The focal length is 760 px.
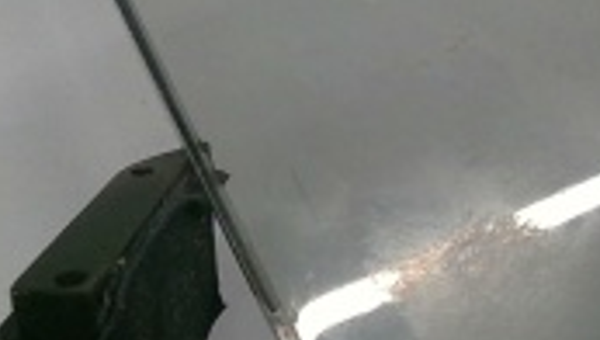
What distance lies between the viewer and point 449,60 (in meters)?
0.149

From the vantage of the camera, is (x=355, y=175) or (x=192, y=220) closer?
(x=192, y=220)

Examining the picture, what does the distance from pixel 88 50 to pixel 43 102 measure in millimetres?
12

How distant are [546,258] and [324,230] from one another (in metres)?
0.041

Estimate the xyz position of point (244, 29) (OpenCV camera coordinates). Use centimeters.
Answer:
(-1.0, -2.5, 13.9)

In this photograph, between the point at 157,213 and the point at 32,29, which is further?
the point at 32,29

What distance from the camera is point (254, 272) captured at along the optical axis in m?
0.119

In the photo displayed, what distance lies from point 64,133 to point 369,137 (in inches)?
2.02

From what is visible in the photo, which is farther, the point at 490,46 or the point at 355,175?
the point at 490,46

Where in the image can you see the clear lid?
(483, 29)

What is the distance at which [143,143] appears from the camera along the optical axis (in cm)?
13.2

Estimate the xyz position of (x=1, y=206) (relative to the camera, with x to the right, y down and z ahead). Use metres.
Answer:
(-0.047, 0.006, 0.125)

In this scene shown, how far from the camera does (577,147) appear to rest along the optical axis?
0.482ft

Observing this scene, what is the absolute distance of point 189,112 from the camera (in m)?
0.135

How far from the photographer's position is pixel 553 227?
0.438ft

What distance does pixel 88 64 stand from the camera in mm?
136

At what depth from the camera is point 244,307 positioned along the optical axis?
0.411 feet

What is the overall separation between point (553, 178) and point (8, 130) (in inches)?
3.80
